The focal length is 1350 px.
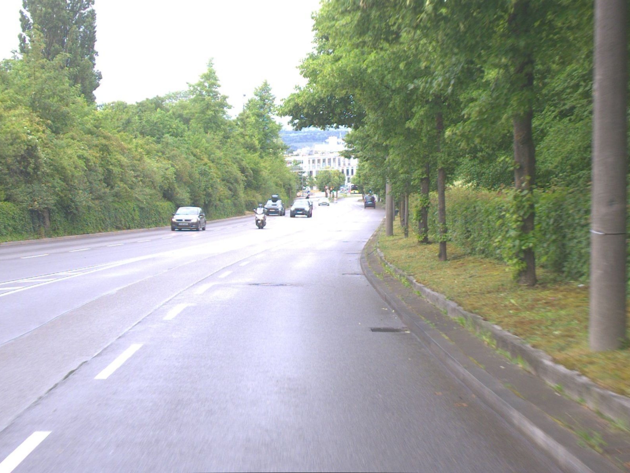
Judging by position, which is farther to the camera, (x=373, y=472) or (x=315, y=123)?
(x=315, y=123)

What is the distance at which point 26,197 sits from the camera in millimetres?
53718

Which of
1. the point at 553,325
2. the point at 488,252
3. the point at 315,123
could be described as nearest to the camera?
the point at 553,325

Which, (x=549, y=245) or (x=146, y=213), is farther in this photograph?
(x=146, y=213)

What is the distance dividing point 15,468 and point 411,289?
15.4 m

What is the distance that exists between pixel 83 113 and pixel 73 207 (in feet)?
26.3

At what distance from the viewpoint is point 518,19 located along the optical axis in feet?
57.7

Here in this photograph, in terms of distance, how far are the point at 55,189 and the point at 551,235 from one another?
134 feet

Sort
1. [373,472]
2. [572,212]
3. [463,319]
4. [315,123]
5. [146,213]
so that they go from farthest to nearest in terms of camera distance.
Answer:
[146,213] > [315,123] > [572,212] > [463,319] > [373,472]

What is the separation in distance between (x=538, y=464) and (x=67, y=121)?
60928 mm

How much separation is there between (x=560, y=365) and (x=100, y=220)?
55428 millimetres

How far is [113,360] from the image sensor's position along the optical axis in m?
13.6

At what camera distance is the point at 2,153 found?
52762mm

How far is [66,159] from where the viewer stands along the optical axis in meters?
61.5

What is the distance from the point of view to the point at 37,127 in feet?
182

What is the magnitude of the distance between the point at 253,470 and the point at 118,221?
61793 mm

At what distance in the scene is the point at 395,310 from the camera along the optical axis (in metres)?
20.7

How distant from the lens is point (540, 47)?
16.0 m

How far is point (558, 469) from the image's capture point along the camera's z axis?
26.1ft

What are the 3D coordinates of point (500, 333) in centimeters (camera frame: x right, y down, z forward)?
(185, 97, 1352)

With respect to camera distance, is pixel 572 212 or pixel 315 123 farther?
pixel 315 123

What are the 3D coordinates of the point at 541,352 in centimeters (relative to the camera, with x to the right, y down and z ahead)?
(193, 99, 1156)

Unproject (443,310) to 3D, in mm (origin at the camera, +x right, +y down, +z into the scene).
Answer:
(1733, 993, 18279)
